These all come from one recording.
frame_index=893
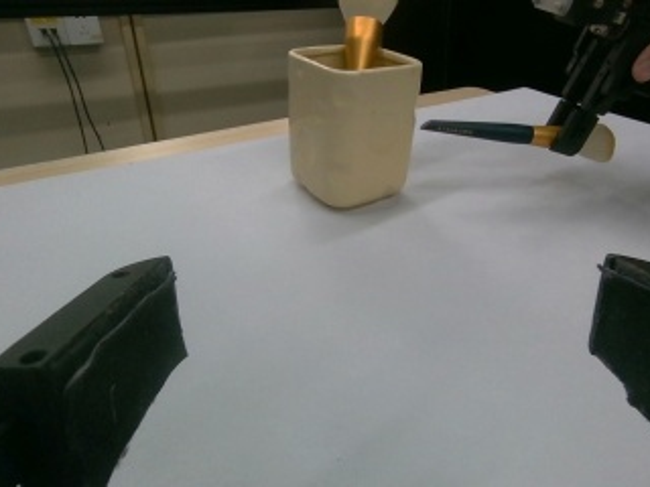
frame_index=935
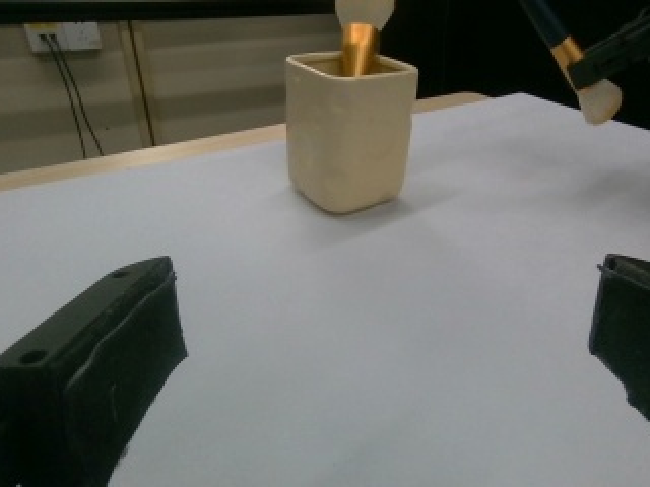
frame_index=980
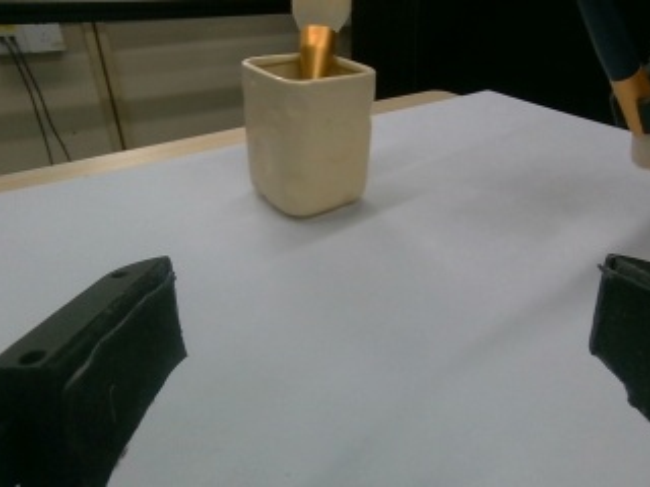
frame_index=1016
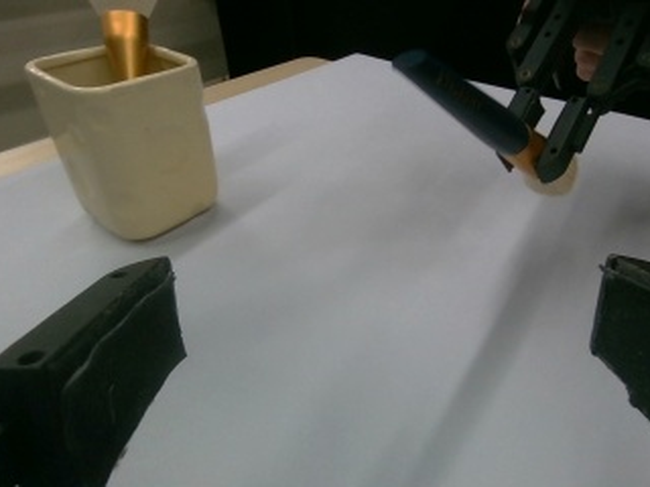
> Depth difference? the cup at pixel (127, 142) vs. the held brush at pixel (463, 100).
about 101 mm
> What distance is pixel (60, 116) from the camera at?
about 265 mm
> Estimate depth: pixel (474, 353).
about 235 mm
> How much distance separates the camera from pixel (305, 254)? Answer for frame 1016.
about 301 mm
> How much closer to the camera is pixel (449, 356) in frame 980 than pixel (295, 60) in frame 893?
83 mm
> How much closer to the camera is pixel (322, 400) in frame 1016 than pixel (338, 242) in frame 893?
103 mm
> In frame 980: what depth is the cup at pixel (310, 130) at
about 308 mm
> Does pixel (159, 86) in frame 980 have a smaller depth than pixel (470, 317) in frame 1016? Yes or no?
no
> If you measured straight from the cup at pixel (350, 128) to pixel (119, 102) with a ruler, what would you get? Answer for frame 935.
about 1297 mm
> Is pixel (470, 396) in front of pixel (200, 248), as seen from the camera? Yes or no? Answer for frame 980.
yes
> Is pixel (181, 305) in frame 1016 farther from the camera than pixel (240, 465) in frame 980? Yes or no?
yes
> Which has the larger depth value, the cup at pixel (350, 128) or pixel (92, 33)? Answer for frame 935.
pixel (92, 33)
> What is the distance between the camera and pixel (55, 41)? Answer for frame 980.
about 1212 mm
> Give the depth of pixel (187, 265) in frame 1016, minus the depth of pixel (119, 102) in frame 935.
-1080 mm
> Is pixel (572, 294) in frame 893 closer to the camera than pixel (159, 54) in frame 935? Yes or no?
yes
